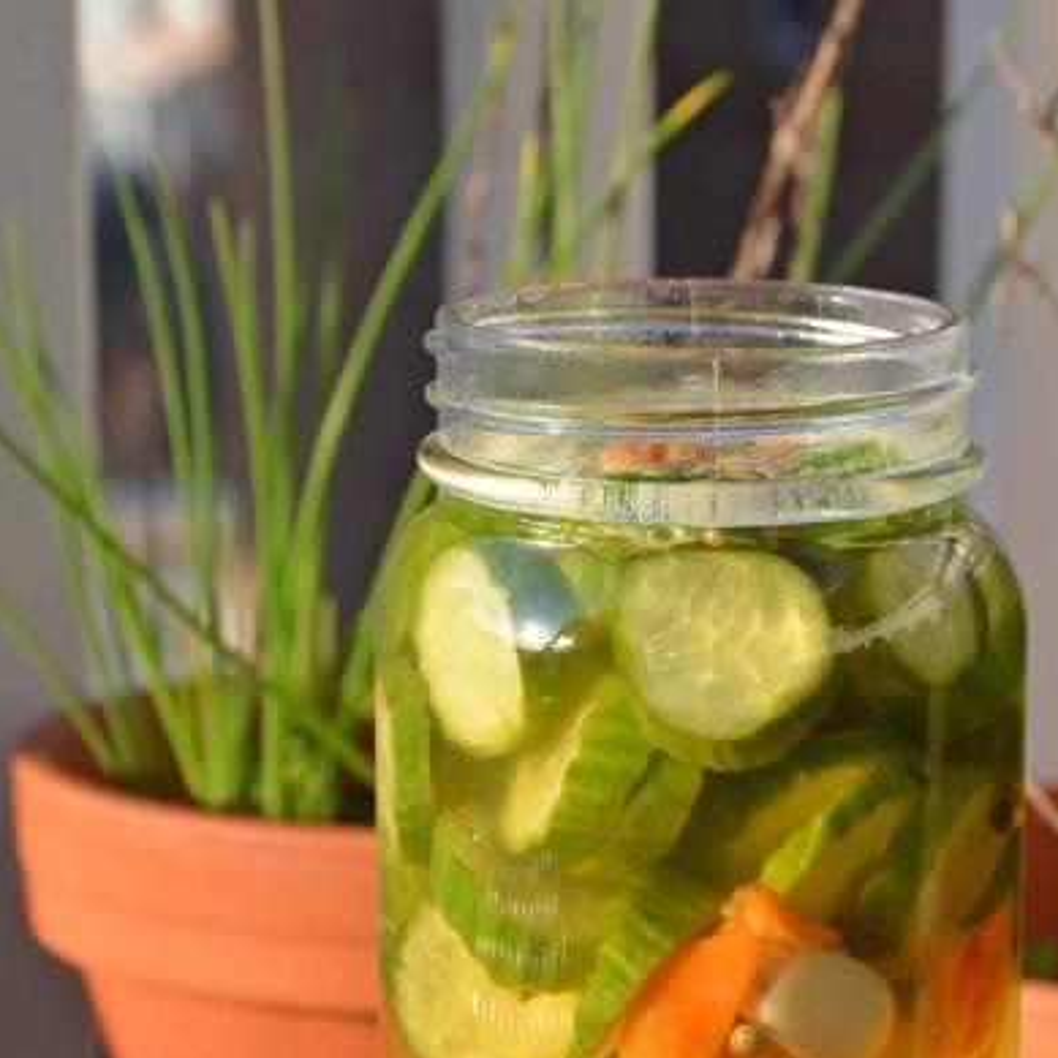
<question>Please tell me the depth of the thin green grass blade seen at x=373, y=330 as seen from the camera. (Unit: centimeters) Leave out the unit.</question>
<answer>63.2</answer>
